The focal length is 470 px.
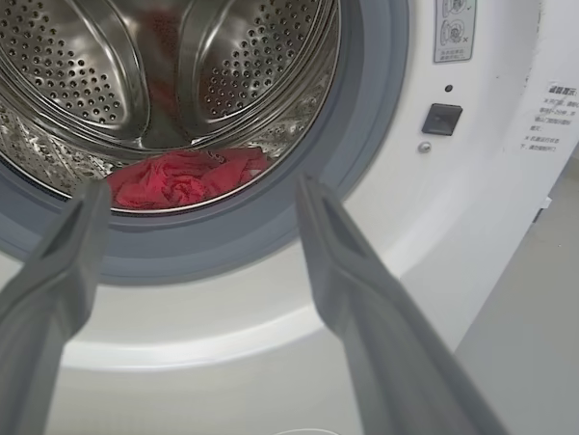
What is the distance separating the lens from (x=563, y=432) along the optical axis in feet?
2.541

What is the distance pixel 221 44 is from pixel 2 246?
0.456m

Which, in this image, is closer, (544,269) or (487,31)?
(487,31)

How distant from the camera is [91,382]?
406 mm

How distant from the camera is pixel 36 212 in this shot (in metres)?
0.363

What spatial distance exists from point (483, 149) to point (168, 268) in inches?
9.77

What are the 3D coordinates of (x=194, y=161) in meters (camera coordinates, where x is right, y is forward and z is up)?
(-0.101, 0.491, 0.059)

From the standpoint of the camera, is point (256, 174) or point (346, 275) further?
point (256, 174)

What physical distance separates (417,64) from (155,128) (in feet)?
1.637

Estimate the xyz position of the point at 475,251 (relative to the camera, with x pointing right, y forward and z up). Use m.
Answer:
(0.143, 0.401, -0.025)

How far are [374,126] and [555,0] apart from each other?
0.414 feet

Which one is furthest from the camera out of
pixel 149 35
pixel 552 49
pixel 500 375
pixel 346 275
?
pixel 500 375

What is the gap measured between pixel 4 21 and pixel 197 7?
0.900ft

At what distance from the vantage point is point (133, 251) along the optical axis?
1.224 feet

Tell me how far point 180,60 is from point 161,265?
40.9 centimetres

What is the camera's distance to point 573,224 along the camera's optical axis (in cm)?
131.0

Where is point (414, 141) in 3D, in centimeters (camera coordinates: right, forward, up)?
(8.8, 35.0, 5.5)

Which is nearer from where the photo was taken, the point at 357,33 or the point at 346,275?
the point at 346,275

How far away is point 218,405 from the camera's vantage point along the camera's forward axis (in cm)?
46.0

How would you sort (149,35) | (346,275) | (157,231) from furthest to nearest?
(149,35) > (157,231) > (346,275)

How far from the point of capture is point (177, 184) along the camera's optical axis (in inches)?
18.34

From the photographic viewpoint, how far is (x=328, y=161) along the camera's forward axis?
348 millimetres

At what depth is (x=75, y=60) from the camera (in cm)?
63.4
